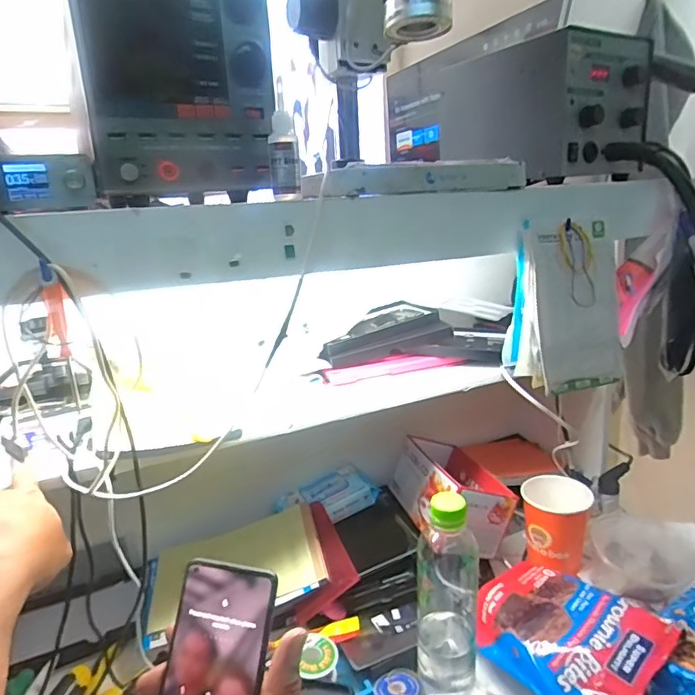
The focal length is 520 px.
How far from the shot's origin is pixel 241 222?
39.8 centimetres

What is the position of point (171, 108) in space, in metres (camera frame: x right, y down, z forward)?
(-0.134, -0.182, 0.394)

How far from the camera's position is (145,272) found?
0.376 meters

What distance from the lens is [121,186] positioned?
387 millimetres

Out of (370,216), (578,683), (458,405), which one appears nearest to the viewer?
(370,216)

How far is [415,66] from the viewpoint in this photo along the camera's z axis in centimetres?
240.1

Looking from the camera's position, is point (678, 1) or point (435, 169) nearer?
point (435, 169)

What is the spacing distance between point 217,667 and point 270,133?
15.92 inches

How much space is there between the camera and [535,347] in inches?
19.98

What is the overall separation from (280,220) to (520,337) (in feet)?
0.898

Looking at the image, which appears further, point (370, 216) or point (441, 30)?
point (441, 30)

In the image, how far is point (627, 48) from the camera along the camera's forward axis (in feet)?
2.076

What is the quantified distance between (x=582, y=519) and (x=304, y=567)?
35.4 centimetres

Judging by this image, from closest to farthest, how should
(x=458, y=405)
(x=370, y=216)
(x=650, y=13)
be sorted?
(x=370, y=216) → (x=458, y=405) → (x=650, y=13)

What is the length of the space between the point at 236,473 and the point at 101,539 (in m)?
0.190

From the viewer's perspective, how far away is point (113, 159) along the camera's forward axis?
380 mm

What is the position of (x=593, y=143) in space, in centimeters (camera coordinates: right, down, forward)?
(29.7, -24.7, 62.4)

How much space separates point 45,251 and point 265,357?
1.027 feet

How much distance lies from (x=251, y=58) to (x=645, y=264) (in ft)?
1.564

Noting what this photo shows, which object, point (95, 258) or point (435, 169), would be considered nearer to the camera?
point (95, 258)

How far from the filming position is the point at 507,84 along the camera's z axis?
25.52 inches

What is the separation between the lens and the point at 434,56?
7.595ft

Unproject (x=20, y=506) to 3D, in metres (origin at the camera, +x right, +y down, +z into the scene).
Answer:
(-0.246, 0.119, 0.390)
